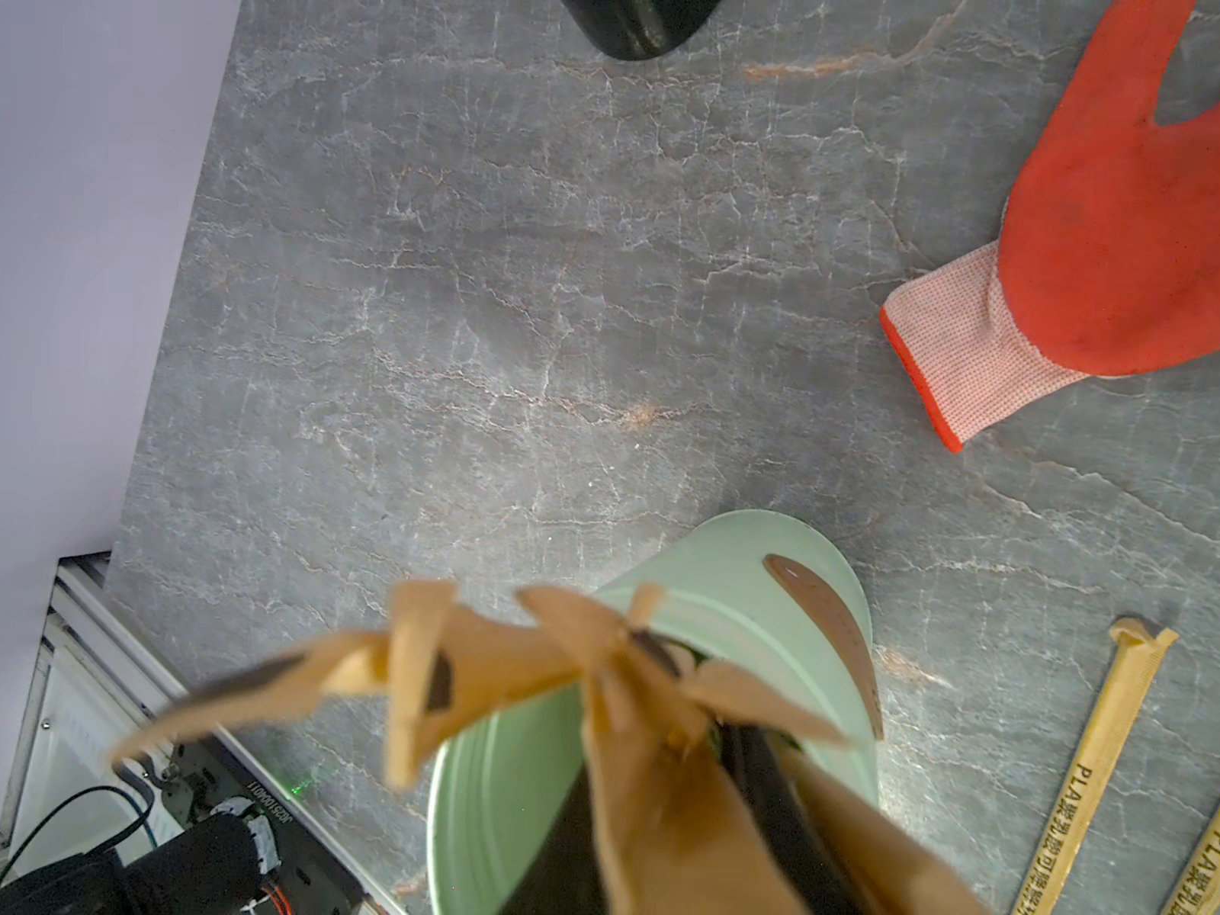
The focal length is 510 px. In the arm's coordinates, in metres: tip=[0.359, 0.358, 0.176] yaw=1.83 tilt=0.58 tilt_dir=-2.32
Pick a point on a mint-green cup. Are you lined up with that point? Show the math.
Mint-green cup: pixel (509, 767)
Where the gripper would land: (786, 565)
Error right in the picture ~ -0.061 m
Error up in the picture ~ -0.034 m
Picture right, in the arm's axes = (cos(yaw), sin(yaw)) = (cos(1.83), sin(1.83)) = (-0.256, 0.967)
Picture up, in the arm's axes = (-sin(yaw), cos(yaw)) = (-0.967, -0.256)
Move = error right * picture right + error up * picture up = -0.061 * (-0.256, 0.967) + (-0.034) * (-0.967, -0.256) = (0.048, -0.050) m
Target = tip + move = (0.359, 0.358) + (0.048, -0.050) = (0.407, 0.308) m
Distance to move = sqrt(0.048**2 + (-0.050)**2) = 0.069 m
Lined up (within 0.02 m)? 0.069 >= 0.02, so no
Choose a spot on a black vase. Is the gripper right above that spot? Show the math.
Black vase: pixel (626, 33)
Where the gripper would land: (786, 565)
Error right in the picture ~ -0.074 m
Error up in the picture ~ 0.242 m
Picture right, in the arm's axes = (cos(yaw), sin(yaw)) = (cos(1.83), sin(1.83)) = (-0.256, 0.967)
Picture up, in the arm's axes = (-sin(yaw), cos(yaw)) = (-0.967, -0.256)
Move = error right * picture right + error up * picture up = -0.074 * (-0.256, 0.967) + 0.242 * (-0.967, -0.256) = (-0.215, -0.134) m
Target = tip + move = (0.359, 0.358) + (-0.215, -0.134) = (0.144, 0.224) m
Distance to move = sqrt((-0.215)**2 + (-0.134)**2) = 0.253 m
Lined up (within 0.02 m)? 0.253 >= 0.02, so no
